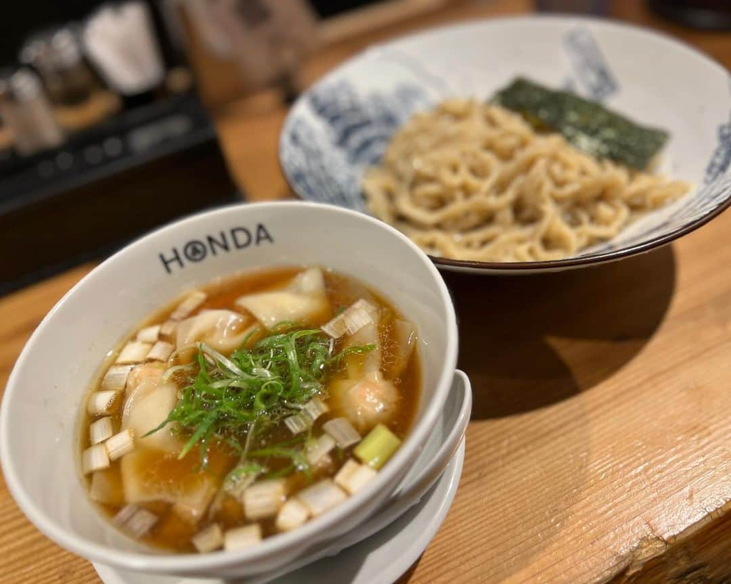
[request] From the camera, how far is the chopped white leek at pixel (350, 319), in centimetres? Spell it out.
[reply] Twenty-nine centimetres
[request] Which is the closer of the two, the shredded green onion at pixel (254, 390) or the noodle nest at pixel (503, 187)?
[reply] The shredded green onion
[request] Using depth, how far is the noodle nest at pixel (503, 187) from the chopped white leek at pixel (350, 319), in centimetres? Spell it out.
[reply] Fifteen centimetres
[request] what is distance of the brown soup broth at pixel (223, 452) to the camera
(Unit: centimetres) Spell it out.
[reply] Twenty-six centimetres
[request] What's the depth of pixel (342, 107) in this frame, in centimetres? Spell it out.
[reply] Forty-five centimetres
